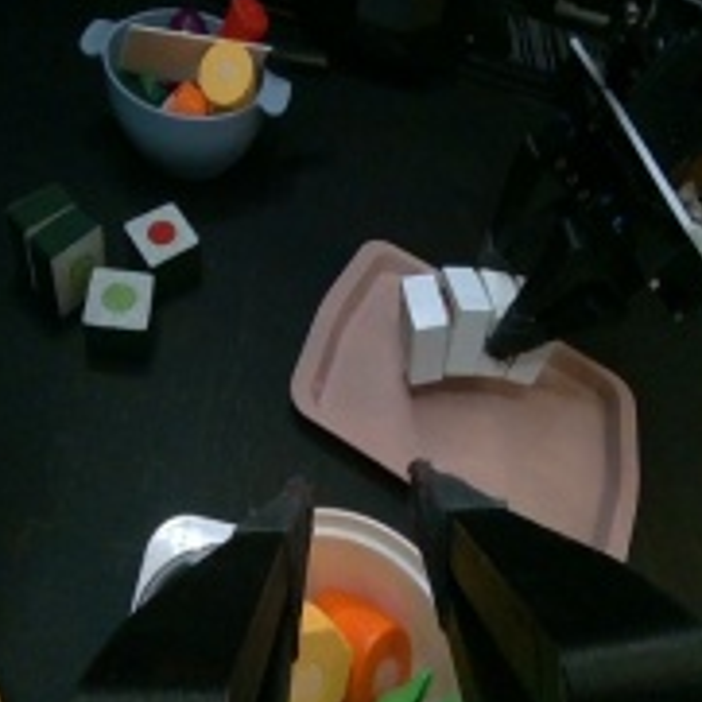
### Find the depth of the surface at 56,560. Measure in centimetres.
33.0 centimetres

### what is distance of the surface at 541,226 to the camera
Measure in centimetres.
37.6 centimetres

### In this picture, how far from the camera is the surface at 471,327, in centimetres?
40.4 centimetres

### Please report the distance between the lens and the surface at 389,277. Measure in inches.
19.9 inches

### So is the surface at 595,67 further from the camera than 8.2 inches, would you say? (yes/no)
Yes

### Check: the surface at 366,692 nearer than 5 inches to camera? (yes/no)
No

